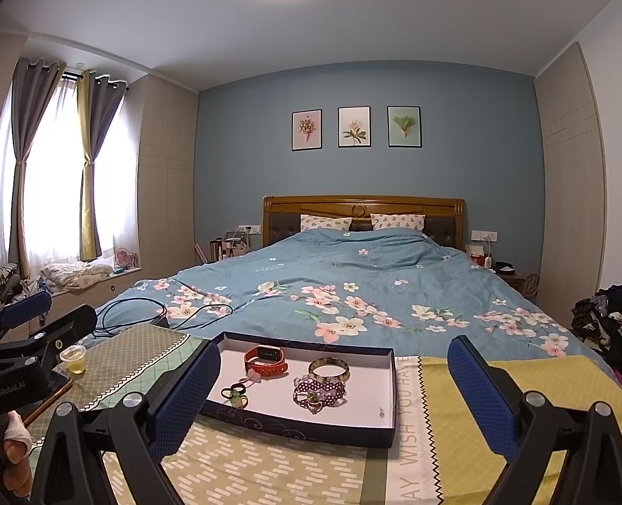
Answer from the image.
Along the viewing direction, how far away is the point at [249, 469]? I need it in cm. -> 21.5 centimetres
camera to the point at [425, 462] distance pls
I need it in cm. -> 20.9 centimetres
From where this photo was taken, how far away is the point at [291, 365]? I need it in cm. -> 42.2 centimetres
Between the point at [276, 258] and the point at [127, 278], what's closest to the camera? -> The point at [276, 258]
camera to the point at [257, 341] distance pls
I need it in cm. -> 46.3 centimetres
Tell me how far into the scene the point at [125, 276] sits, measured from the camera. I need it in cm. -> 210.1 centimetres
